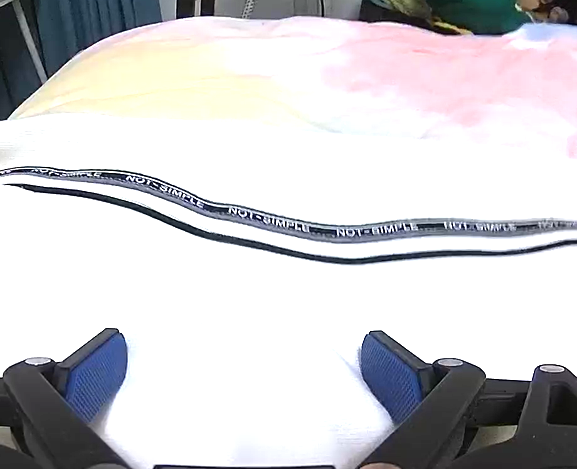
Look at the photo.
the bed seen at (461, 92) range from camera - 44 centimetres
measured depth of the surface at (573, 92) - 46 centimetres
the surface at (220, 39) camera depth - 51 centimetres
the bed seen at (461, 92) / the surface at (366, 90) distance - 10 centimetres
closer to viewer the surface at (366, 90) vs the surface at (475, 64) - the surface at (366, 90)
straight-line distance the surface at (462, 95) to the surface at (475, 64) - 11 centimetres
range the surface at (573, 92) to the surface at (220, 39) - 42 centimetres
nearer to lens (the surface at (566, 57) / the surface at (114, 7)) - the surface at (566, 57)
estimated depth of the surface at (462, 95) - 43 centimetres
